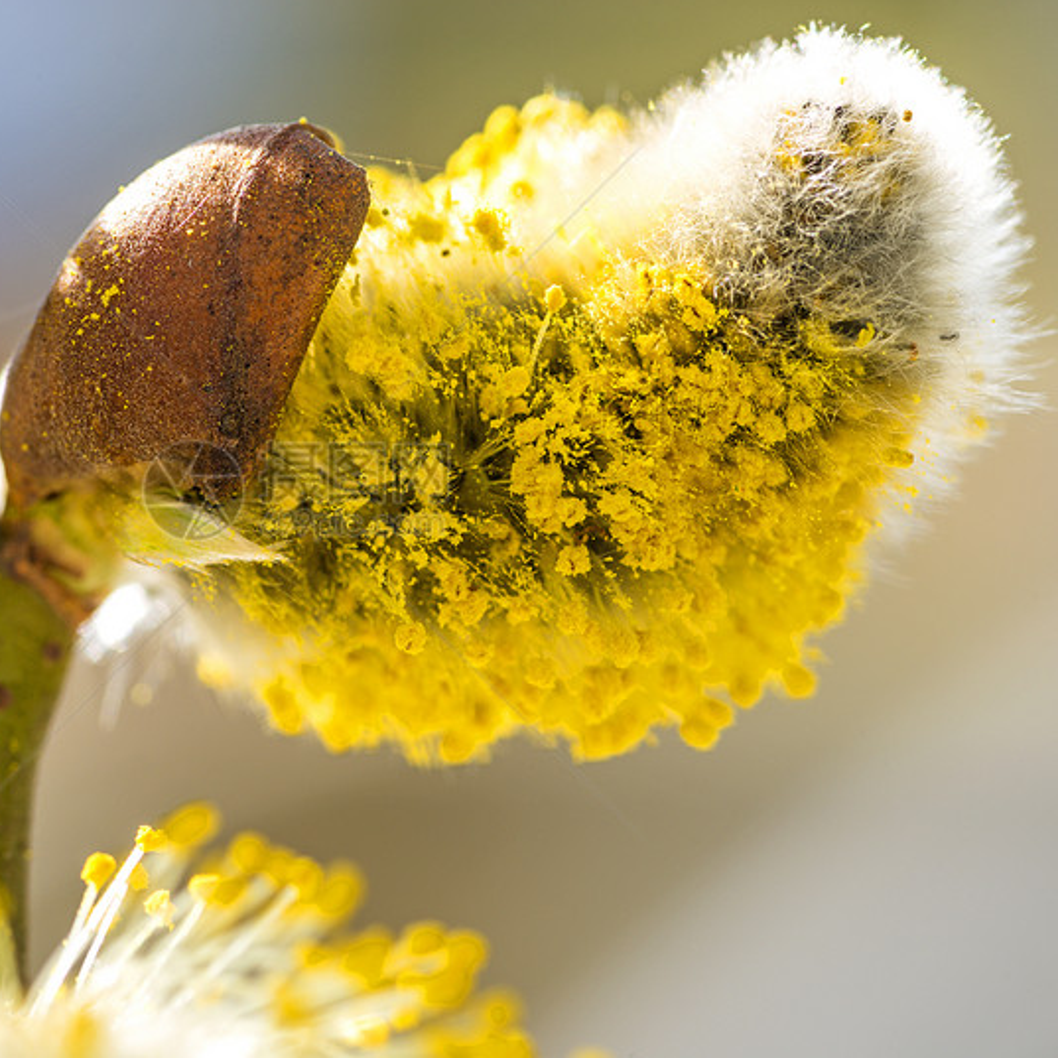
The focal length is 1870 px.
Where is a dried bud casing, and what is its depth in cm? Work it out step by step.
Position in the image: (182, 312)
Edge pixels: (12, 509), (331, 138)
Apparent size = √((331 - 12)² + (509 - 138)²) = 489 px
Actual size ≈ 1.0 cm
Distance from the camera = focal length × actual size / apparent size = 1870 × 1.0 / 489 = 3.8 cm
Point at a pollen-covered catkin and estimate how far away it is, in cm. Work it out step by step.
Position in the image: (625, 408)
Edge pixels: (259, 698), (986, 125)
Apparent size = √((986 - 259)² + (698 - 125)²) = 926 px
Actual size ≈ 2.0 cm
Distance from the camera = focal length × actual size / apparent size = 1870 × 2.0 / 926 = 4.0 cm
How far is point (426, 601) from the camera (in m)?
0.042
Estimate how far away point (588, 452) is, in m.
0.040
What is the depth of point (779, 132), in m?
0.040
